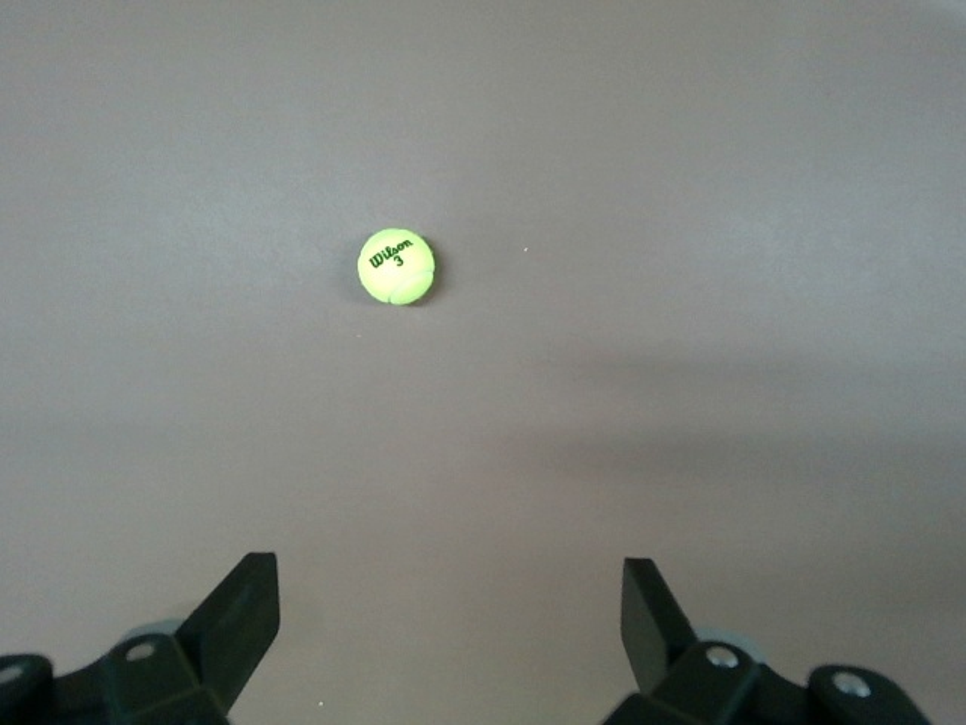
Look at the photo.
Taken left-right from the claw, the ball at pixel x=397, y=265 is located sixty-eight millimetres to the left.
To aim directly at the ball at pixel x=397, y=265, the end effector must shift, in its own camera frame, up.
Ignoring sideways offset, the ball at pixel x=397, y=265 is ahead of the fingertips along the gripper's pointing direction by three hundred fifty-five millimetres.
